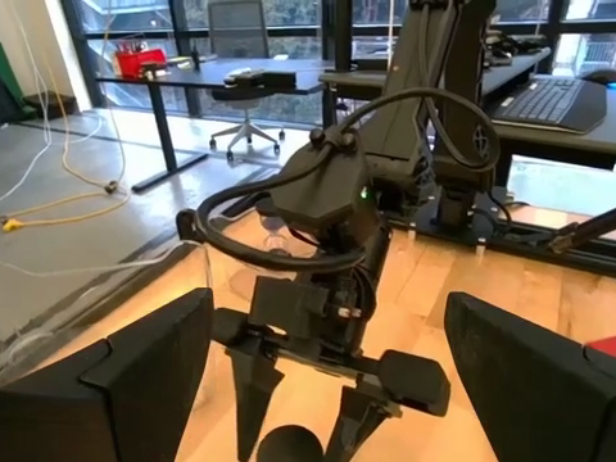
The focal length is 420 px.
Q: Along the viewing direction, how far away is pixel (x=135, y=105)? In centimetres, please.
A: 452.4 centimetres, roughly.
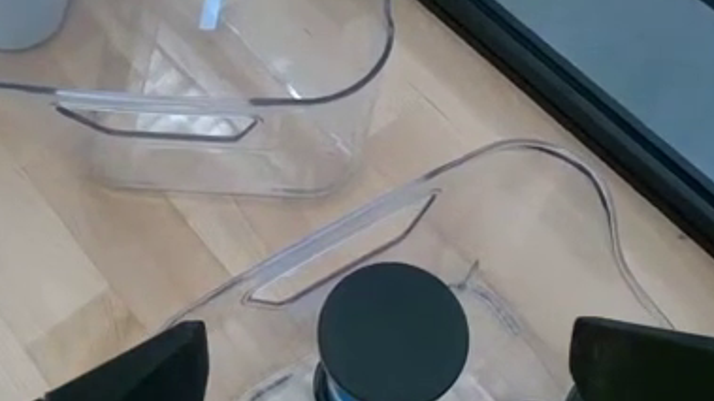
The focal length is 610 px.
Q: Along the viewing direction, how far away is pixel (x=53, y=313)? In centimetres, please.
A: 28.0 centimetres, roughly.
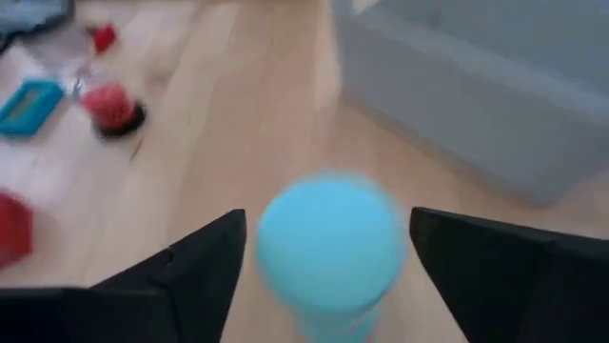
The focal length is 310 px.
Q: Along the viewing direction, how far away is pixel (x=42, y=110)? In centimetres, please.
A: 28.3 centimetres, roughly.
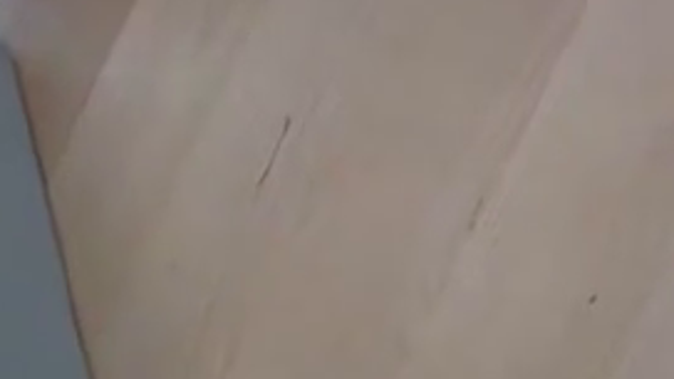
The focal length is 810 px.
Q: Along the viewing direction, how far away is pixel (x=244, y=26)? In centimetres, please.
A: 26.6 centimetres, roughly.
